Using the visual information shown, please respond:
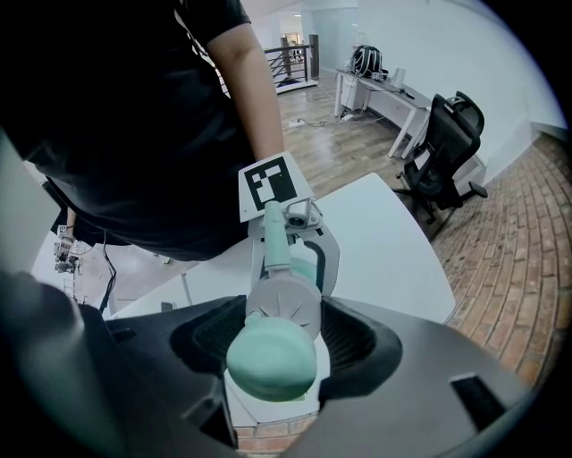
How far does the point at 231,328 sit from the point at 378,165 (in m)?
1.98

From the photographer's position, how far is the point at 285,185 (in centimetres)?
13.7

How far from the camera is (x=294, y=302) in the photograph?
3.42 inches

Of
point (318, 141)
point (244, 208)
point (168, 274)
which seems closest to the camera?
point (244, 208)

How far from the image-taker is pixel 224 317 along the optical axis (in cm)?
6.7

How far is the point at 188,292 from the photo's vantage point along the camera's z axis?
15.36 inches

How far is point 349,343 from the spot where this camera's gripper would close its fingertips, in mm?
67

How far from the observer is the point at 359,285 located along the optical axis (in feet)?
1.09

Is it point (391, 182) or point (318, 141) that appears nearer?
point (391, 182)

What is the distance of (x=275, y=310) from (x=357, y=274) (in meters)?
0.34

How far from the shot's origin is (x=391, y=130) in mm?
1551

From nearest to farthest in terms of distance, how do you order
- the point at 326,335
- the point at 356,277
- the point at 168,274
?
the point at 326,335
the point at 356,277
the point at 168,274

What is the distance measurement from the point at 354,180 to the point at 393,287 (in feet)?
4.35

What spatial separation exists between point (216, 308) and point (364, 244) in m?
0.41

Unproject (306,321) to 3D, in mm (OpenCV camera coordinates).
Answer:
(19, 69, 94)

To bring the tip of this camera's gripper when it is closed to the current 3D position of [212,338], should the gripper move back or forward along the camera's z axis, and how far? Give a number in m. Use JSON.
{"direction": "back", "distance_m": 0.050}

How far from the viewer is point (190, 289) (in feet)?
1.29

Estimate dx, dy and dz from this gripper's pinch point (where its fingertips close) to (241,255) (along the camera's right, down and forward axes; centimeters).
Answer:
(-11.5, 1.4, 28.9)

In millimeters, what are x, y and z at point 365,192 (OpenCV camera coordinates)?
(288, -141, 416)

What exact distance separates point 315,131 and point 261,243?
7.088ft

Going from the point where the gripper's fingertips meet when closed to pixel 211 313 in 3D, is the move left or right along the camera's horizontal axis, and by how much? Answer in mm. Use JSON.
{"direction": "left", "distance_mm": 29}

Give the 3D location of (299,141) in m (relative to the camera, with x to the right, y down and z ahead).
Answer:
(0.238, -1.232, 1.606)

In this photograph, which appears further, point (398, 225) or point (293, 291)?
point (398, 225)

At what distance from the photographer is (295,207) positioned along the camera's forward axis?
138 mm

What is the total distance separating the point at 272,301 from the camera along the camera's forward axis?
0.288 ft

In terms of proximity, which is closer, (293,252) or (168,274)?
(293,252)

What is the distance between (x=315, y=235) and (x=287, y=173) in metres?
0.08
